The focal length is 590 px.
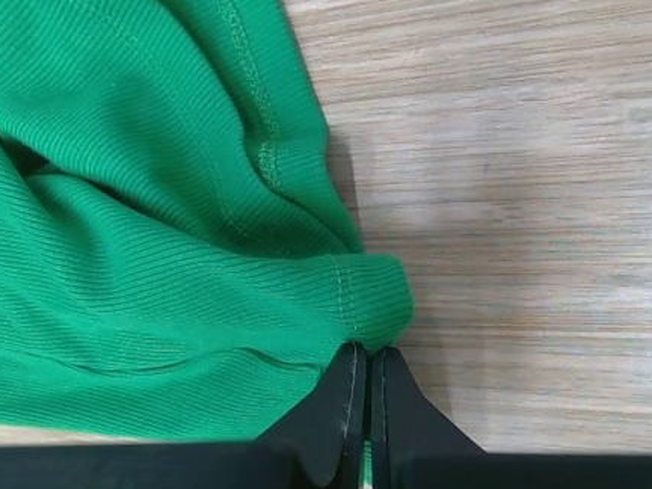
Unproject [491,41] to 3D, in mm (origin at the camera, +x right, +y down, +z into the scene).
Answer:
(40, -49, 144)

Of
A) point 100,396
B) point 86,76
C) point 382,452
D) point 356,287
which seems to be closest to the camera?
point 382,452

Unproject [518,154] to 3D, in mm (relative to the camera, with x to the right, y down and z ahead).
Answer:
(48, -23, 146)

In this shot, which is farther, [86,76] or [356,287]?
[86,76]

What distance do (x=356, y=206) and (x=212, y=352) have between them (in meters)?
0.064

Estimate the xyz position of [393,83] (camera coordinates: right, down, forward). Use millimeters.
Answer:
(18, -42, 156)

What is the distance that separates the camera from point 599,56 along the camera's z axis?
5.33 inches

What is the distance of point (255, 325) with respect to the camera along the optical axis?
159 millimetres

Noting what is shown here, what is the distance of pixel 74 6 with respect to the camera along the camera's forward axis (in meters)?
0.166

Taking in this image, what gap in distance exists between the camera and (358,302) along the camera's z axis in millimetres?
146

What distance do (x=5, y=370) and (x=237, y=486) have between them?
220mm

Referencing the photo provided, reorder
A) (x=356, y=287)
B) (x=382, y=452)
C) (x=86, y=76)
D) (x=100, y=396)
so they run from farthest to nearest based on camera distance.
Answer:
(x=100, y=396), (x=86, y=76), (x=356, y=287), (x=382, y=452)

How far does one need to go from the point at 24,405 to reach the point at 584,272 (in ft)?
0.650

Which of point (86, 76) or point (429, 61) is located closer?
point (429, 61)

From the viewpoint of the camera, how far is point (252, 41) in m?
0.164

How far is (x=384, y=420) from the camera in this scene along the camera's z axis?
9.3 centimetres

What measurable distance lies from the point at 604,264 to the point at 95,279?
0.134 metres

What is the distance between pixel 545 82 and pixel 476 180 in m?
0.029

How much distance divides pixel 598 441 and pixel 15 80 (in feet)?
0.624

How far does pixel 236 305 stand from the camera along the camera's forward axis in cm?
15.8

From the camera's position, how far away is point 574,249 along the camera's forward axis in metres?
0.145

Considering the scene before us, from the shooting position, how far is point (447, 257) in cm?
15.8

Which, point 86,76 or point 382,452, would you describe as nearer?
point 382,452
